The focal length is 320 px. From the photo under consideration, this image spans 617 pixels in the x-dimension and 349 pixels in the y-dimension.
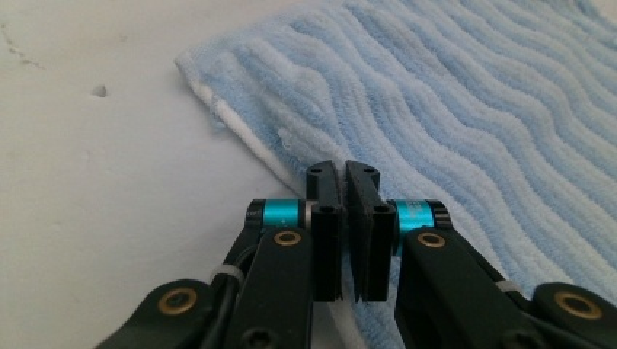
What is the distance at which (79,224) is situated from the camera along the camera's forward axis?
0.10 metres

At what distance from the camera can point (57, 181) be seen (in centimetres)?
10.8

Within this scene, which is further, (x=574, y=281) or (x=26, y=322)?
(x=574, y=281)

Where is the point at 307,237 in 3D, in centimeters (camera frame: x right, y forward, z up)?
(0.0, 7.0, -1.4)

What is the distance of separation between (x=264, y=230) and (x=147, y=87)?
0.302 feet

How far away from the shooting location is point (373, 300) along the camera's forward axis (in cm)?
8.0

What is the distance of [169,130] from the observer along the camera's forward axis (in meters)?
0.12

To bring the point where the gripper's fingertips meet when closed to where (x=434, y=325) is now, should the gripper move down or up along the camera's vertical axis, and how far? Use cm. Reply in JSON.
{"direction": "down", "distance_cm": 2.0}

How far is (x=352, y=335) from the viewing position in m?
0.08

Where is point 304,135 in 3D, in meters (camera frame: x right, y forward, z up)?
(-0.001, 0.107, 0.013)

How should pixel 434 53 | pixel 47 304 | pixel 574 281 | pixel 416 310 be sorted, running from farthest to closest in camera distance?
pixel 434 53
pixel 574 281
pixel 47 304
pixel 416 310

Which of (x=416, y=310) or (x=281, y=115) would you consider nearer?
(x=416, y=310)

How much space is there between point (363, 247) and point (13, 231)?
107mm

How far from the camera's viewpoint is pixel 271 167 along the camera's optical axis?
0.11 m

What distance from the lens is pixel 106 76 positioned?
13.3 cm

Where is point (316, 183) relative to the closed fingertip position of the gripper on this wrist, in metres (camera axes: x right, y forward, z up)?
(-0.007, -0.022, 0.005)

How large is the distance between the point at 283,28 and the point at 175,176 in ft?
0.31

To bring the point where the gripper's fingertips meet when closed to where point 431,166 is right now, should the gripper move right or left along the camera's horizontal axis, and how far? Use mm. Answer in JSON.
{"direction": "right", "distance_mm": 41}

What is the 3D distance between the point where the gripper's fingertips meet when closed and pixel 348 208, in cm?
2.3

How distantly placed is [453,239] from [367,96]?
3.47 inches

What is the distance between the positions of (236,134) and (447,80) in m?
0.11

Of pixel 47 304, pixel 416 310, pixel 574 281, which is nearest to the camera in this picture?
pixel 416 310

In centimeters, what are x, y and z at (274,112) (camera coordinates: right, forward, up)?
(-1.2, 11.4, 2.2)

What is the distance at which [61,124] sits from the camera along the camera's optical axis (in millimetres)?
119

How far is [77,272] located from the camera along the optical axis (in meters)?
0.09

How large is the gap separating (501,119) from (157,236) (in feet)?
0.51

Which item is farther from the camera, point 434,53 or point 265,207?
point 434,53
